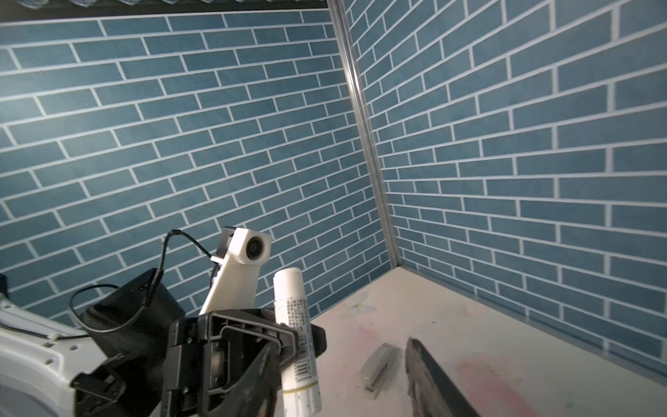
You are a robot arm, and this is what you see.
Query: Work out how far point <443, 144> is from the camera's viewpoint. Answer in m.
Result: That's 0.578 m.
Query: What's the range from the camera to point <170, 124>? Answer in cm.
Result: Depth: 57.4 cm.
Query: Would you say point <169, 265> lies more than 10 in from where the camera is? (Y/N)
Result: Y
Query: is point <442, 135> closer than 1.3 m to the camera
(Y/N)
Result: Y
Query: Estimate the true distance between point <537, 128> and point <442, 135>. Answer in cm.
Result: Around 19.7 cm.
